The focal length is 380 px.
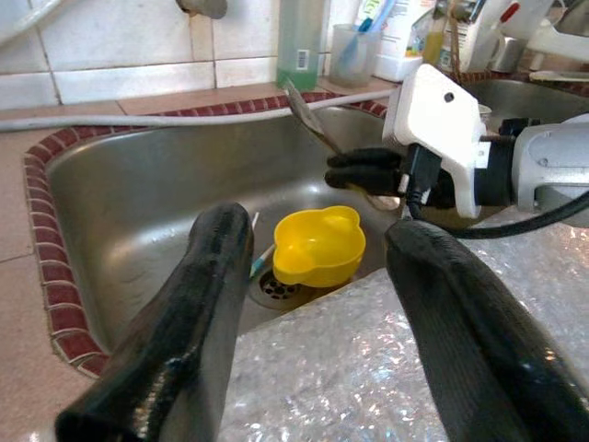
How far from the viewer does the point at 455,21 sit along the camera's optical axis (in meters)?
0.64

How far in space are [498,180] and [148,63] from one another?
413mm

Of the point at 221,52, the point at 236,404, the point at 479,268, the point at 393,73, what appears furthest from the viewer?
the point at 393,73

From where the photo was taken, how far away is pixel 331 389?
136 millimetres

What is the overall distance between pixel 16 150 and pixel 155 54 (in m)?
0.20

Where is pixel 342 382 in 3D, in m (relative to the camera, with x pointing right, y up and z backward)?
(0.017, -0.061, -0.139)

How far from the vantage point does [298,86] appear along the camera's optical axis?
0.52 m

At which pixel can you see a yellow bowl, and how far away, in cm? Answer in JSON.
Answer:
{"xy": [317, 243], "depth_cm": 44.9}

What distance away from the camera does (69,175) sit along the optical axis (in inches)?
13.64

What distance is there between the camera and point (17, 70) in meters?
0.38

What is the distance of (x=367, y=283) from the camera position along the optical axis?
7.03 inches

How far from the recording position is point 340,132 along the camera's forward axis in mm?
526

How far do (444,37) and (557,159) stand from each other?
0.56m

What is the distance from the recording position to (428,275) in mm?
79

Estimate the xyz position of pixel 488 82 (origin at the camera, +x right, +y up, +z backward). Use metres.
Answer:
(0.369, 0.266, -0.701)

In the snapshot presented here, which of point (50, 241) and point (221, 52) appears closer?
point (50, 241)

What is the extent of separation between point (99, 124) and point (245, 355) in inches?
13.22
